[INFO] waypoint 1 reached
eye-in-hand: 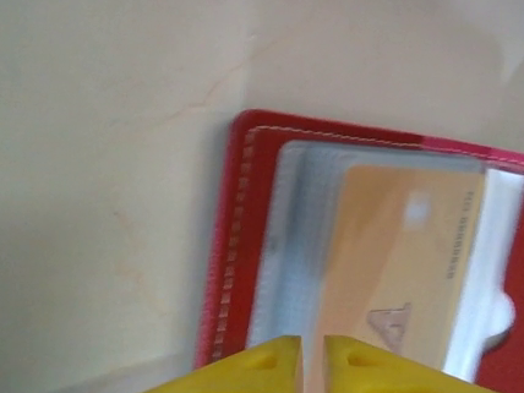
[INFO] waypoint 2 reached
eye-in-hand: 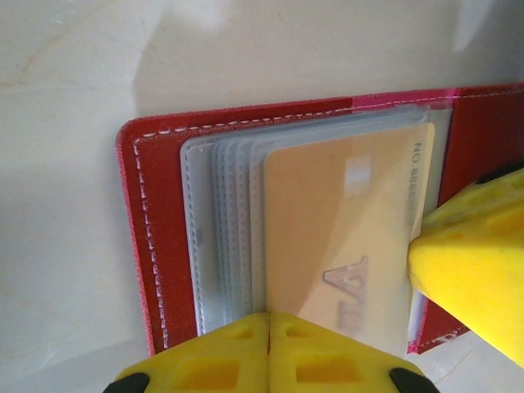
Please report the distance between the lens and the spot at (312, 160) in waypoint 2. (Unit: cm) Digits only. 8.8
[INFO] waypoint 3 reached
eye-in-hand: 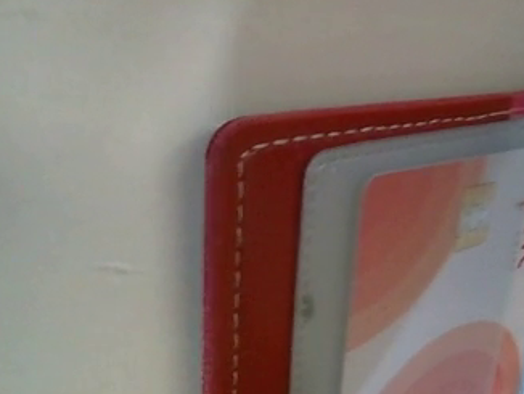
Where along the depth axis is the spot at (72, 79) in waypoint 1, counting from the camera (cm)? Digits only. 7.9
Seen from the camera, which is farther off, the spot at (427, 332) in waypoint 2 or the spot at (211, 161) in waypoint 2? spot at (427, 332) in waypoint 2
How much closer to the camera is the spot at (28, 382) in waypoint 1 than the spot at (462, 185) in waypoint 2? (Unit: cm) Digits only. 4.3
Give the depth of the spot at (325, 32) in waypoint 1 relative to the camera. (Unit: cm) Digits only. 10.2
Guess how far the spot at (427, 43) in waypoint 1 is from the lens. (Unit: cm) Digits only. 11.9
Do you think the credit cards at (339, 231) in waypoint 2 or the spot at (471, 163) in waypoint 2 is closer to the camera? credit cards at (339, 231) in waypoint 2
